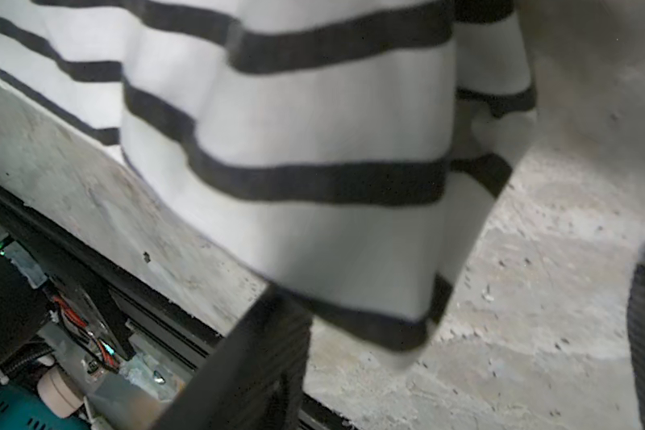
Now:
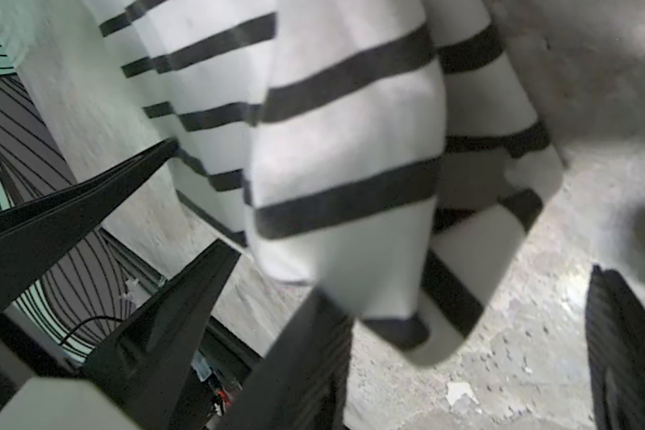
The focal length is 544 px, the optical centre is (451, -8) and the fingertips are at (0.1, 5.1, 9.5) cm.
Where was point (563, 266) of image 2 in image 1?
[577, 199]
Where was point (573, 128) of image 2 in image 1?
out of view
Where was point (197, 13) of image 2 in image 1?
out of view
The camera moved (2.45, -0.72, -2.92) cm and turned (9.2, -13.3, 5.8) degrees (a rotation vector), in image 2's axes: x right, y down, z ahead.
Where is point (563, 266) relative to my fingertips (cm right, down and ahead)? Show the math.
In image 1: (577, 199)
Lens distortion: small
Corrected for the turn = (577, 199) rotated by (-9.2, 13.3, -5.8) degrees = (768, 309)
Disparity in x = 768 - 563 = 205 px
Pixels from centre = 768 - 451 = 317 px
Depth = (focal length × move right - pixels from centre × move ahead) / disparity = (544 × 2.45 - 317 × (-2.92)) / 205 = (1332.8 - (-925.64)) / 205 = 2258.44 / 205 = 11.0 cm
Right of the camera ≈ 2.2 cm
Down from the camera ≈ 5.2 cm
Offset = (right, down, depth) - fingertips = (2.2, 5.2, 11.0) - (0.1, 5.1, 9.5) = (2.1, 0.1, 1.5) cm
Is that point where the fingertips would close? maybe
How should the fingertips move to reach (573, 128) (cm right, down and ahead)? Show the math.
In image 1: out of view, so can't triangulate
Depth ≈ 9.4 cm
Right of the camera = (x - centre x) × depth / focal length = (573 - 451) × 9.4 / 544 = 2.1 cm
Down from the camera = (y - centre y) × depth / focal length = (128 - (-8)) × 9.4 / 544 = 2.4 cm
Offset = (right, down, depth) - fingertips = (2.1, 2.4, 9.4) - (0.1, 5.1, 9.5) = (2.0, -2.7, -0.1) cm
Is that point where the fingertips would close? no
